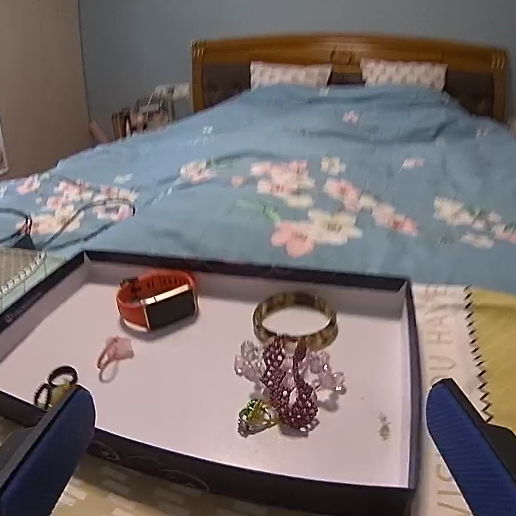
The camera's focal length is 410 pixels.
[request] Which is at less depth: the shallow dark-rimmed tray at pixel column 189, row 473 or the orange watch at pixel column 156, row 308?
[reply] shallow dark-rimmed tray
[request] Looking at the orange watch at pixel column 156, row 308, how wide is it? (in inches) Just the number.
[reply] 2.5
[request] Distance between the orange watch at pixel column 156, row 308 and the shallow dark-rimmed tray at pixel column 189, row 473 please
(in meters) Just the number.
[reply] 0.146
